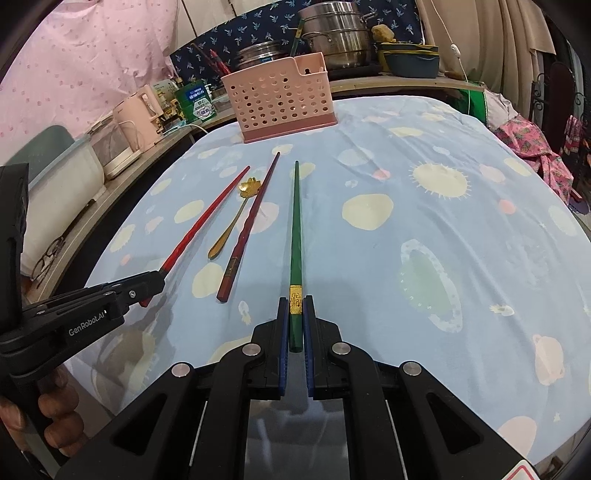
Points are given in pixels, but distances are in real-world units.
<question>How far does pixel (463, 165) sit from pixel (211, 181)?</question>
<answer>about 341 millimeters</answer>
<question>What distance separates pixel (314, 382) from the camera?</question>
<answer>about 64 millimeters</answer>
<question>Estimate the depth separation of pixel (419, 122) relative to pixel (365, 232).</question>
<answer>about 134 millimeters</answer>
